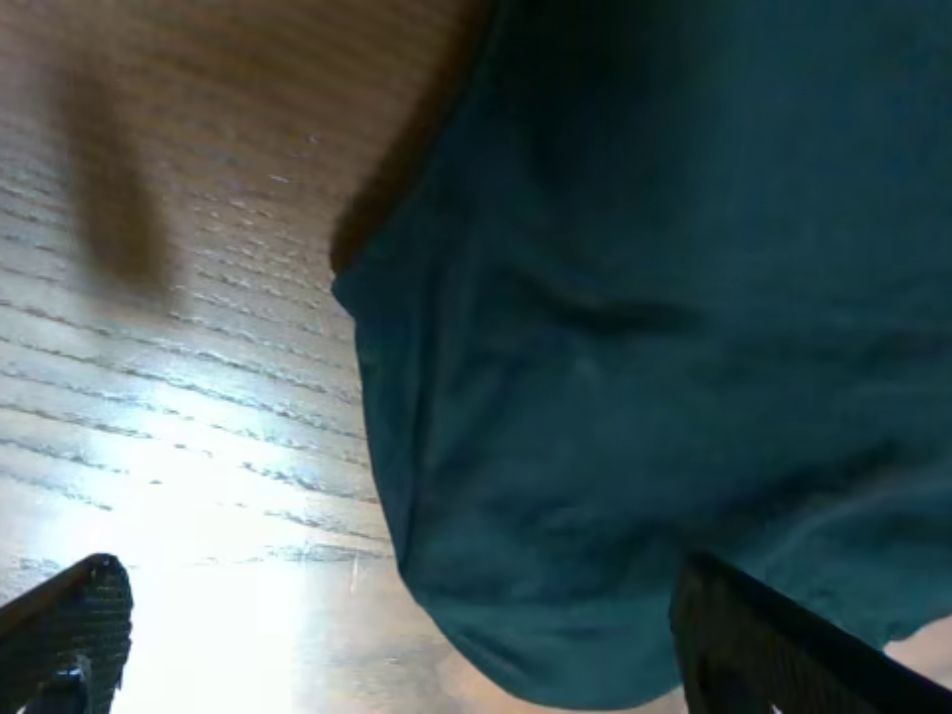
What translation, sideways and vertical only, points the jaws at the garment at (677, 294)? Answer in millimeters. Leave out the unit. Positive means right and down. +74, -15
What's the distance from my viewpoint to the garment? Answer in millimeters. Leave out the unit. 164
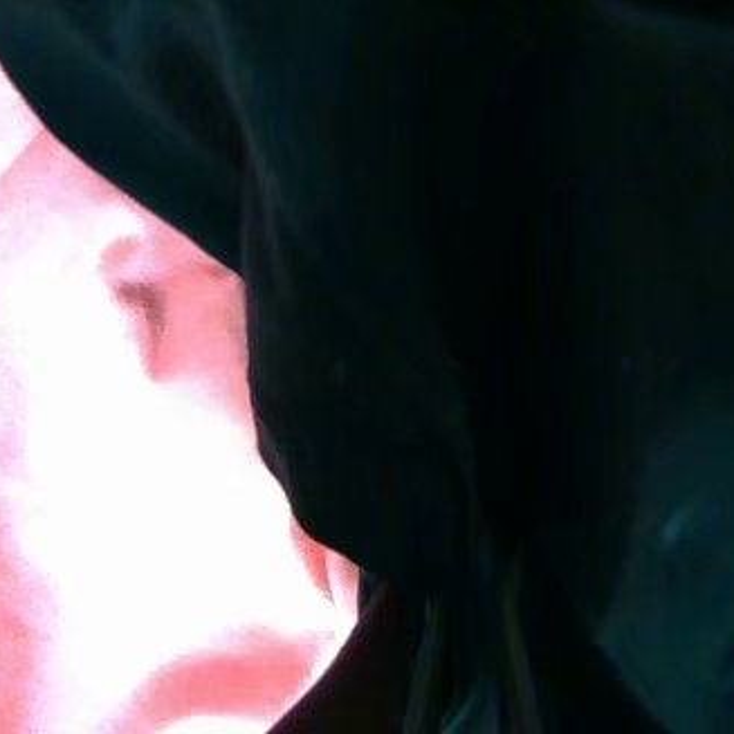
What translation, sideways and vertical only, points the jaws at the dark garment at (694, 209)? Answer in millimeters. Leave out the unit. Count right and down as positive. +40, -36
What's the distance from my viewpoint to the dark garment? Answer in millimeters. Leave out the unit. 130
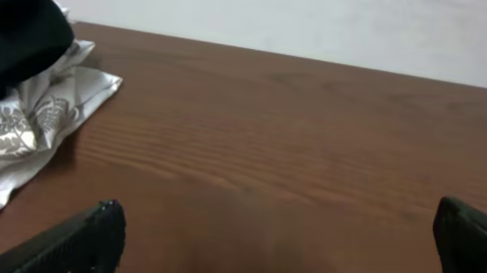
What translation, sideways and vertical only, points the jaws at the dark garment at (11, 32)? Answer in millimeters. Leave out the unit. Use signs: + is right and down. -229, +0
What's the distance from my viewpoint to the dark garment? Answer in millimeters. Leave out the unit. 282
